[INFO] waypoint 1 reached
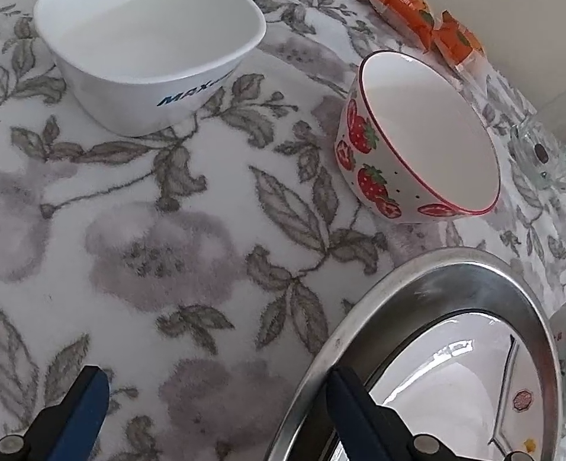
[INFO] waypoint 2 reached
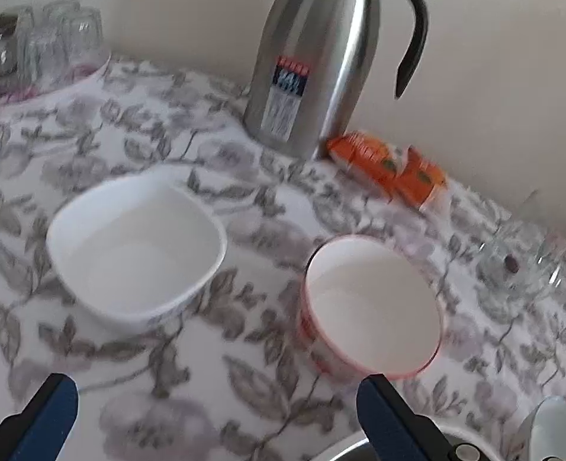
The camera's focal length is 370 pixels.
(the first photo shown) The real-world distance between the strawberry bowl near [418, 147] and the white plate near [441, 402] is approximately 183 millimeters.
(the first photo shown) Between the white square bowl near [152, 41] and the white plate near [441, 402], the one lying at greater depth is the white square bowl.
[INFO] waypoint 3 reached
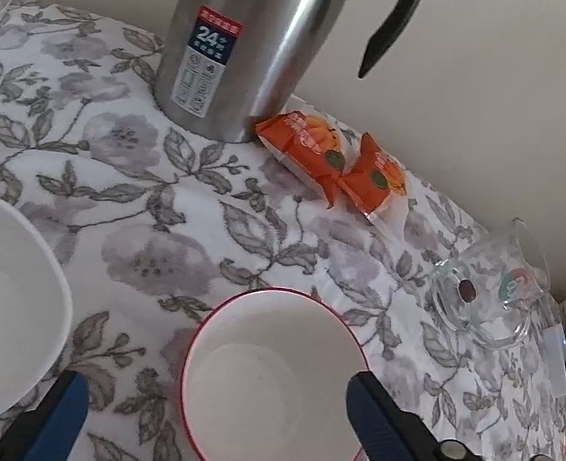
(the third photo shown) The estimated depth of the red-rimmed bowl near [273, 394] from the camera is 225 millimeters.
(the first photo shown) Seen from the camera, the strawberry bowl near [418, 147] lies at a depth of 264 millimeters.
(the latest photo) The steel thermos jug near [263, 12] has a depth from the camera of 229 millimeters.
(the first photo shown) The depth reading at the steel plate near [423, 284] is 144 millimeters.
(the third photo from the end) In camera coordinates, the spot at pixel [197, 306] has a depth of 167 millimeters.
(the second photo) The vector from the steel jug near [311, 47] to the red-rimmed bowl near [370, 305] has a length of 255 millimeters.
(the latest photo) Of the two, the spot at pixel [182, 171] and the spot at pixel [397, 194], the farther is the spot at pixel [397, 194].
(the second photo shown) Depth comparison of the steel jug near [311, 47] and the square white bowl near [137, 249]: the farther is the steel jug.
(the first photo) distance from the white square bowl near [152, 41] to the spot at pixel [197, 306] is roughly 176 millimeters
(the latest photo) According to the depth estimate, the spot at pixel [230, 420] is 204 millimeters from the camera.
